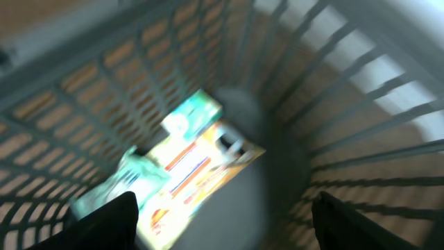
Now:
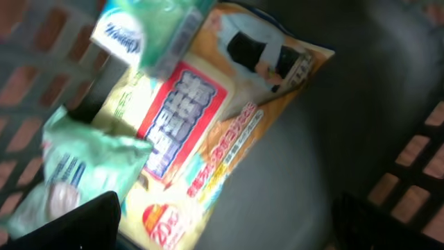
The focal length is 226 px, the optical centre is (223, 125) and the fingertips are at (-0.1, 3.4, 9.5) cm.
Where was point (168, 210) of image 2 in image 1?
[168, 212]
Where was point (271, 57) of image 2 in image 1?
[236, 148]
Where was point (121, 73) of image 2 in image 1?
[163, 137]
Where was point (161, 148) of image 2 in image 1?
[175, 177]
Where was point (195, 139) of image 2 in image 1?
[193, 176]
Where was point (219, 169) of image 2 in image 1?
[202, 193]
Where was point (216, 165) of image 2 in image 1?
[201, 191]
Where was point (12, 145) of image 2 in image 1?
[103, 158]
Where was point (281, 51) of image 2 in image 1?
[242, 145]
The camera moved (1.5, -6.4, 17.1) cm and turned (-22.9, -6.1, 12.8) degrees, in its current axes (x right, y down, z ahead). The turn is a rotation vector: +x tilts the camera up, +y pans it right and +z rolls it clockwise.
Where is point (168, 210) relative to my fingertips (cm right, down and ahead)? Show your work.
Match in image 1: (168, 212)
Lens distortion: small
With the camera's turn undone = (168, 212) rotated by (22.9, 6.1, -12.8) degrees = (205, 124)
Shift in y = 124 − 210 = -86 px
Pixels from centre = 124 − 125 = -1 px
Depth = (focal length × move down − pixels from centre × move ahead) / shift = (226 × (-6.4) − (-1) × 17.1) / (-86) = (-1446.4 − (-17.1)) / (-86) = -1429.3 / (-86) = 16.6 cm
Right of the camera = (x − centre x) × depth / focal length = (168 − 223) × 16.6 / 226 = -4.0 cm
Down from the camera = (y − centre y) × depth / focal length = (210 − 125) × 16.6 / 226 = 6.2 cm
From the fingertips = (right, down, depth) − fingertips = (-4.0, 6.2, 16.6) − (-0.1, 3.4, 9.5) = (-3.9, 2.8, 7.1) cm
Would the fingertips close on that exact spot? no
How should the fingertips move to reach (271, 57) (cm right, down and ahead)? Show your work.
Match in image 1: (236, 148)
Lens distortion: small
With the camera's turn undone = (236, 148) rotated by (22.9, 6.1, -12.8) degrees = (256, 49)
Shift in x = 256 − 271 = -15 px
Pixels from centre = 256 − 223 = 33 px
Depth = (focal length × move right − pixels from centre × move ahead) / shift = (226 × 1.5 − 33 × 17.1) / (-15) = (339 − 564.3) / (-15) = -225.3 / (-15) = 15.0 cm
Right of the camera = (x − centre x) × depth / focal length = (271 − 223) × 15.0 / 226 = 3.2 cm
Down from the camera = (y − centre y) × depth / focal length = (57 − 125) × 15.0 / 226 = -4.5 cm
From the fingertips = (right, down, depth) − fingertips = (3.2, -4.5, 15.0) − (-0.1, 3.4, 9.5) = (3.3, -7.9, 5.5) cm
Would the fingertips close on that exact spot? no
